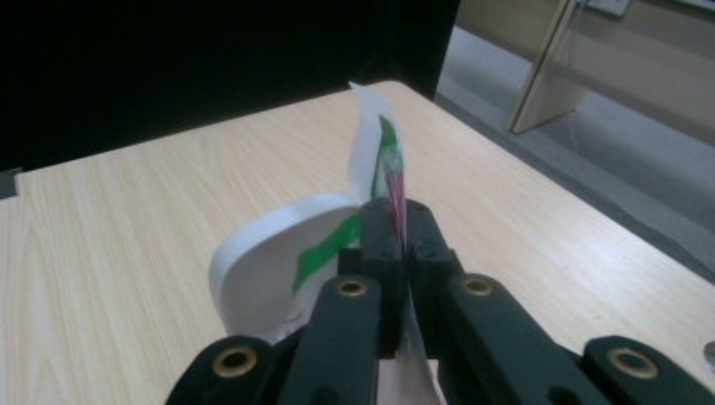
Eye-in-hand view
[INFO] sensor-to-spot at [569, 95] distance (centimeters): 189
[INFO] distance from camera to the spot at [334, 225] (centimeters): 14
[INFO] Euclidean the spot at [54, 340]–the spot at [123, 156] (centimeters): 23
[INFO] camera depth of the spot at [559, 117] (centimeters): 203
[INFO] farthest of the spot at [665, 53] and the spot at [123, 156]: spot at [665, 53]
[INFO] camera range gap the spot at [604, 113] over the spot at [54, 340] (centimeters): 185
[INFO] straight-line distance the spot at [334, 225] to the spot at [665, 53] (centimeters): 172
